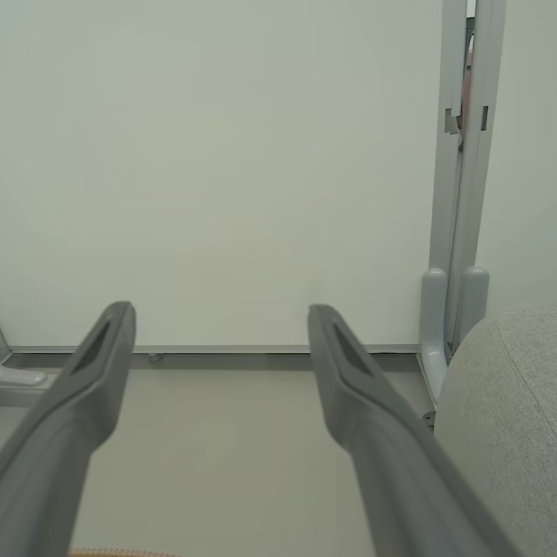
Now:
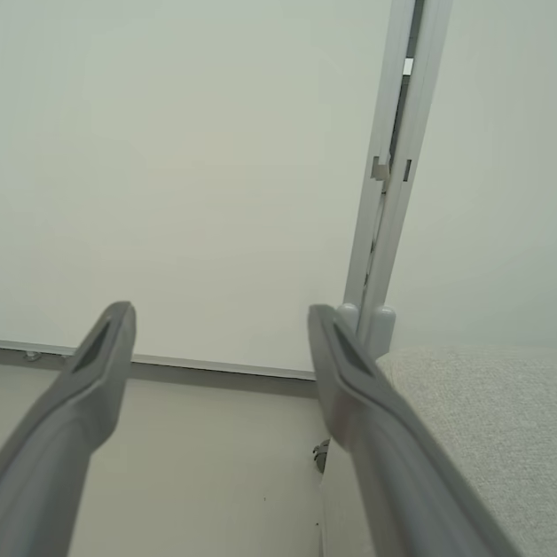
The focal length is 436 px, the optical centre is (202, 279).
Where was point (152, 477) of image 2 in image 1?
[254, 462]
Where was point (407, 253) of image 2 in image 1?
[495, 206]
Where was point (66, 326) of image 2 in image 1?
[150, 326]
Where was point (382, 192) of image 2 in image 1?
[459, 146]
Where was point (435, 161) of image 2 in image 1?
[515, 103]
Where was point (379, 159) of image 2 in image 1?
[451, 111]
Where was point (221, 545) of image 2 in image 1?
[333, 524]
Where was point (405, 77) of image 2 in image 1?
[470, 20]
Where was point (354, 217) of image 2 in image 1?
[431, 177]
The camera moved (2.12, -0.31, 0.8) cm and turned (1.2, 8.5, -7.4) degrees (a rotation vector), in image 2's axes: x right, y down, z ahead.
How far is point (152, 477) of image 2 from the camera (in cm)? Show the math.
Match in image 1: (254, 462)
Lens distortion: small
Without the rotation = (254, 462) rotated by (-1.2, -8.5, 7.4) degrees = (165, 473)
Disparity in x = 165 − 152 = 13 px
Pixels from centre = 165 − 202 = -37 px
Depth = (focal length × move right − pixels from centre × move ahead) / disparity = (436 × 2.12 − (-37) × 0.8) / 13 = (924.32 − (-29.6)) / 13 = 953.92 / 13 = 73.4 cm
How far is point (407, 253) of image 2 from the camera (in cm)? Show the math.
Match in image 1: (495, 206)
Lens distortion: small
Without the rotation = (495, 206) rotated by (-1.2, -8.5, 7.4) degrees = (414, 252)
Disparity in x = 414 − 407 = 7 px, too small to triangulate
Depth ≈ 75.0 cm
